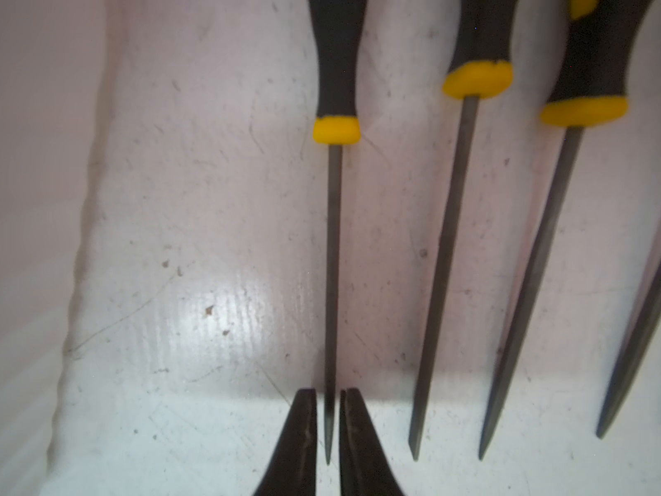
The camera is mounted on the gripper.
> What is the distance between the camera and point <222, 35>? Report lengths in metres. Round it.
Approximately 0.08 metres
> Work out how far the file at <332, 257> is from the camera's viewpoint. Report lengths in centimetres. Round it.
Approximately 9 centimetres
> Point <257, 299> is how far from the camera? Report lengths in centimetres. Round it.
Approximately 10 centimetres
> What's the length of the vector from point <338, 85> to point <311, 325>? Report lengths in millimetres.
Approximately 71 millimetres
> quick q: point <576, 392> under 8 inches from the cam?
Yes
